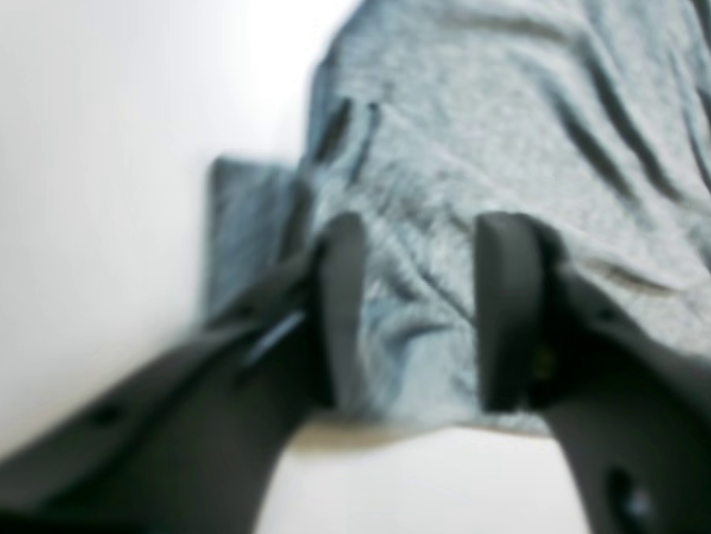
point 386,507 observed depth: 193 mm
point 171,200 observed depth: 156 mm
point 536,489 observed depth: 231 mm
point 261,28 observed depth: 162 mm
point 11,416 observed depth: 145 mm
point 611,249 observed depth: 220 mm
point 383,189 → point 386,507 length: 130 mm
